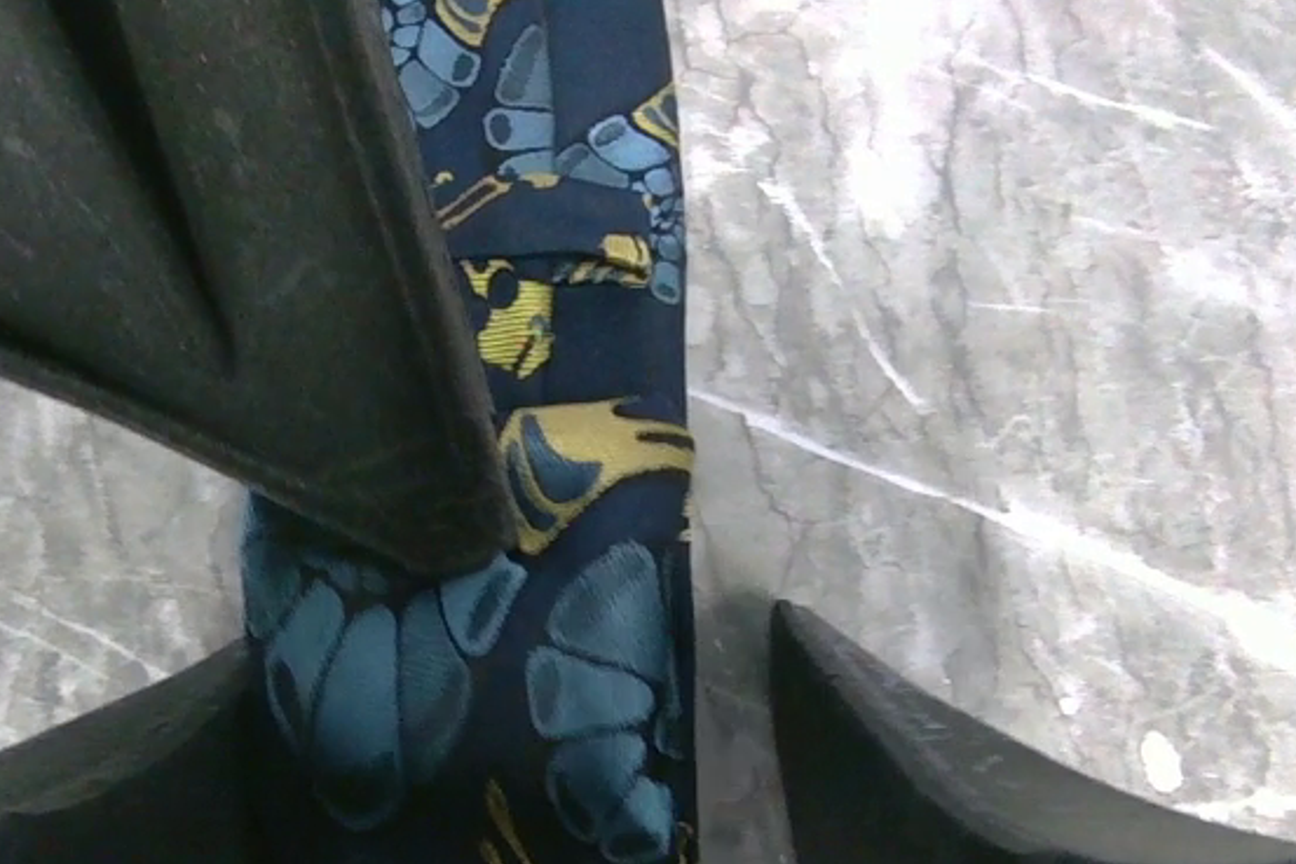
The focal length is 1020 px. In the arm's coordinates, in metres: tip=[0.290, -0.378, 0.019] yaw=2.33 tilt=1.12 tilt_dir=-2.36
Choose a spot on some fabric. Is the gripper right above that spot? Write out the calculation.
Fabric: at (479, 708)
Spot straight below the gripper: (555, 623)
Offset right in the picture ~ -0.005 m
Offset up in the picture ~ -0.014 m
Picture right, in the arm's axes = (cos(yaw), sin(yaw)) = (cos(2.33), sin(2.33)) = (-0.688, 0.725)
Picture up, in the arm's axes = (-sin(yaw), cos(yaw)) = (-0.725, -0.688)
Move = offset right * picture right + offset up * picture up = -0.005 * (-0.688, 0.725) + (-0.014) * (-0.725, -0.688) = (0.014, 0.006) m
Goal = tip + move = (0.290, -0.378) + (0.014, 0.006) = (0.304, -0.372) m
Length of the move = sqrt(0.014**2 + 0.006**2) = 0.015 m
Lined up (within 0.02 m)? 0.015 < 0.02, so yes
